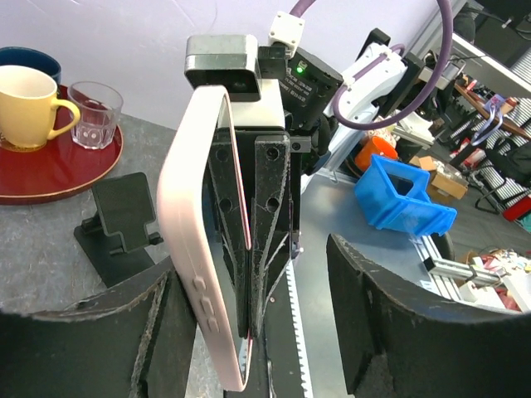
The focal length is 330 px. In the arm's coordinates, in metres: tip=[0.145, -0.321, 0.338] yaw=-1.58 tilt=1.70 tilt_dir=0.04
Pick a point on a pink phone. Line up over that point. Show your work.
Pink phone: pixel (185, 215)
Spot straight below the gripper: below the picture
Gap right in the picture: about -0.040 m
Gap up in the picture: about -0.039 m (measured parallel to the ground, though from here the point appears above the landing spot)
Picture right, in the arm's axes = (cos(yaw), sin(yaw)) = (cos(-1.58), sin(-1.58)) = (-0.009, -1.000)
Picture up, in the arm's axes = (-sin(yaw), cos(yaw)) = (1.000, -0.009)
Move = gap right * picture right + gap up * picture up = -0.040 * (-0.009, -1.000) + (-0.039) * (1.000, -0.009) = (-0.039, 0.040) m
Target = tip + move = (0.145, -0.321) + (-0.039, 0.040) = (0.106, -0.281) m
Distance to move = sqrt((-0.039)^2 + 0.040^2) = 0.056 m
Already lined up (within 0.02 m)? 0.056 >= 0.02, so no
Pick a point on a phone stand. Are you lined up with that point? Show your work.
Phone stand: pixel (117, 223)
Spot straight below the gripper: below the picture
Gap right in the picture: about -0.105 m
Gap up in the picture: about 0.172 m
Picture right, in the arm's axes = (cos(yaw), sin(yaw)) = (cos(-1.58), sin(-1.58)) = (-0.009, -1.000)
Picture up, in the arm's axes = (-sin(yaw), cos(yaw)) = (1.000, -0.009)
Move = gap right * picture right + gap up * picture up = -0.105 * (-0.009, -1.000) + 0.172 * (1.000, -0.009) = (0.173, 0.103) m
Target = tip + move = (0.145, -0.321) + (0.173, 0.103) = (0.318, -0.218) m
Distance to move = sqrt(0.173^2 + 0.103^2) = 0.201 m
Lined up (within 0.02 m)? 0.201 >= 0.02, so no
